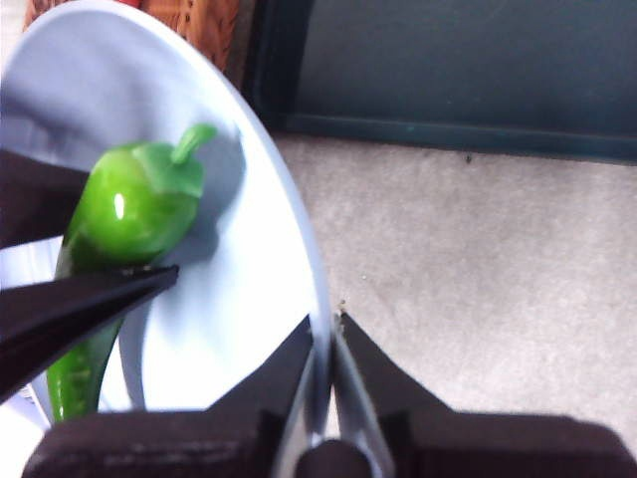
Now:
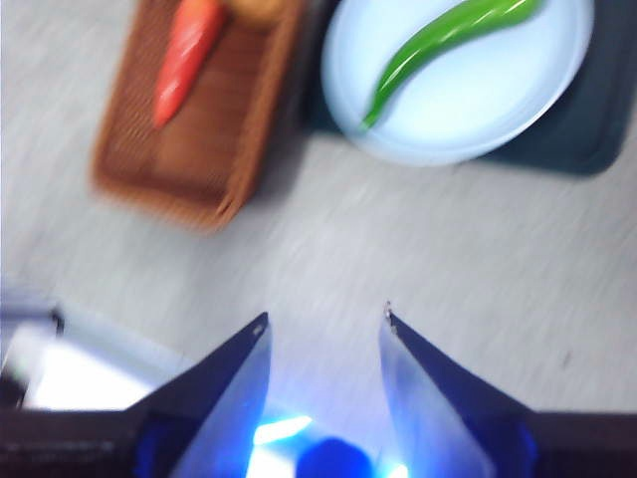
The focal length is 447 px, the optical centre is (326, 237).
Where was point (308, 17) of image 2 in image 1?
out of view
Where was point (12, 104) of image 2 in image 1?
out of view
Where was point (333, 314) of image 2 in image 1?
hidden
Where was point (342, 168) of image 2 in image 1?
[306, 179]
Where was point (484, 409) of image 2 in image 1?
on the gripper
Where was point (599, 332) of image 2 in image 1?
out of view
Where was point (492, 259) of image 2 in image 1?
[531, 305]
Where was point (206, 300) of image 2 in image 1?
hidden
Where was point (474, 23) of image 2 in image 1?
out of view
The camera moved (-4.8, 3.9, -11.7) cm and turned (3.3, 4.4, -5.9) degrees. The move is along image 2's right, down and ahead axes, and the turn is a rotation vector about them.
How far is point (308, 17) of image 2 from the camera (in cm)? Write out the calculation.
In image 1: out of view, so can't triangulate
Estimated depth ≈ 44.4 cm
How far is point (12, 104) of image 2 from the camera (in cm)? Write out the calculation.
In image 1: out of view, so can't triangulate
Estimated depth ≈ 64.5 cm
